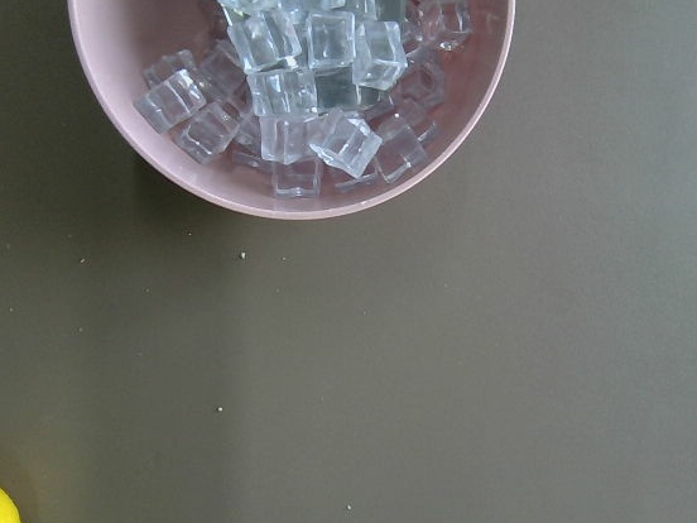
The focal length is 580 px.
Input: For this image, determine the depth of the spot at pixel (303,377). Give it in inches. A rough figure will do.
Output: Somewhere near 15 in.
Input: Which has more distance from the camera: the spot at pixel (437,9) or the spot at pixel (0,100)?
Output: The spot at pixel (0,100), I'd say.
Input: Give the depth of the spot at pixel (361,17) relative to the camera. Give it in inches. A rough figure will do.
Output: Its depth is about 11 in.
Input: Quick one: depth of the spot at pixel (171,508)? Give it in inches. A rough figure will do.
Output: Roughly 15 in.
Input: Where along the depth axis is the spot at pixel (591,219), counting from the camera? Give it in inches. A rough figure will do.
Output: The camera is 14 in from the spot at pixel (591,219).
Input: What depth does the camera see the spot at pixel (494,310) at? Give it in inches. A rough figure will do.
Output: Close to 15 in.
